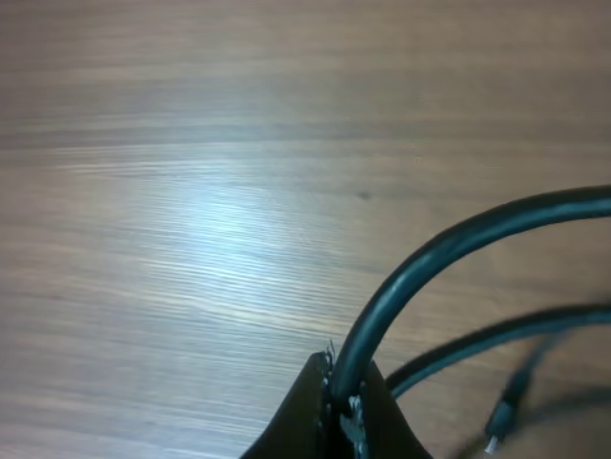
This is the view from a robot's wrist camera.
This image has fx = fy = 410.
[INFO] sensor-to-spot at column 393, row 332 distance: 27.1 cm
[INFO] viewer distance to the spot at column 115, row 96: 36.3 cm
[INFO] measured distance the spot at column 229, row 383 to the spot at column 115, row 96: 25.4 cm
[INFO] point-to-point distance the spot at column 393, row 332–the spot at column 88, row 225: 25.7 cm
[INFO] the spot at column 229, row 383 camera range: 29.7 cm
